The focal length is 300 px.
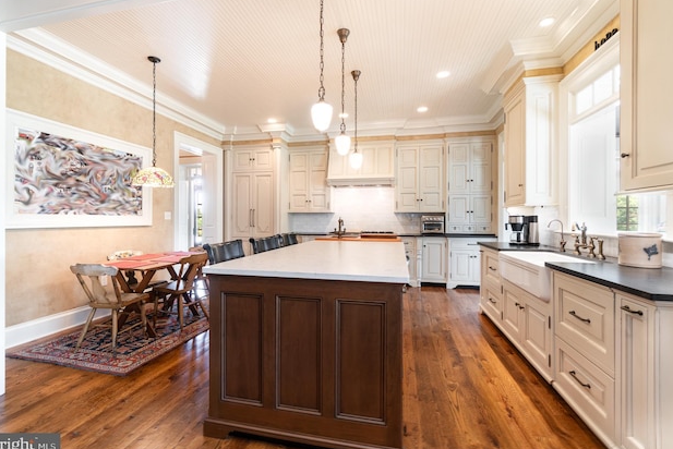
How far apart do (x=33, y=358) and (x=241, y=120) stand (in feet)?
14.0

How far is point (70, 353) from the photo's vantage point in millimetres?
2549

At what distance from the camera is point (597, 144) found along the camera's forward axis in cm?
270

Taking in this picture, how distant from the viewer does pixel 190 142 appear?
4.95m

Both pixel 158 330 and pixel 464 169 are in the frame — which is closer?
pixel 158 330

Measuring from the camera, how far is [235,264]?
170 cm

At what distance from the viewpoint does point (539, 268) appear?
6.92 feet

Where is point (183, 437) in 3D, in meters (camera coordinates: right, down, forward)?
(-0.81, 1.13, 1.59)

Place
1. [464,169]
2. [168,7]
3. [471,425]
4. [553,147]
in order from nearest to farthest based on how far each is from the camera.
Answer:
1. [471,425]
2. [168,7]
3. [553,147]
4. [464,169]

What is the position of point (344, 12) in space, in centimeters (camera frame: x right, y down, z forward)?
(6, -180, 258)

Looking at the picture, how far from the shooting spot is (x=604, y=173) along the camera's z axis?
264 centimetres

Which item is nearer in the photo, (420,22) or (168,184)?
(420,22)

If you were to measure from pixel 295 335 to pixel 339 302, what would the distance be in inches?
11.6

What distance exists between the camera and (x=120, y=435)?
160cm

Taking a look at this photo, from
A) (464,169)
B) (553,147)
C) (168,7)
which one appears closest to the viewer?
(168,7)

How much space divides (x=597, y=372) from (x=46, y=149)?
4.68 meters

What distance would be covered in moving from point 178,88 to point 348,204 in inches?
136

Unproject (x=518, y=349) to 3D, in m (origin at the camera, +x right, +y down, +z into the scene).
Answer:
(1.56, 1.07, 2.60)

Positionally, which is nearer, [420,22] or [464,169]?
[420,22]

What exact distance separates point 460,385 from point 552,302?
0.84 metres

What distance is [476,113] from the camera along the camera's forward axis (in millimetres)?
5163

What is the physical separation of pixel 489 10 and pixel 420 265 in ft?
12.3

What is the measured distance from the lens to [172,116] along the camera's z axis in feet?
15.0
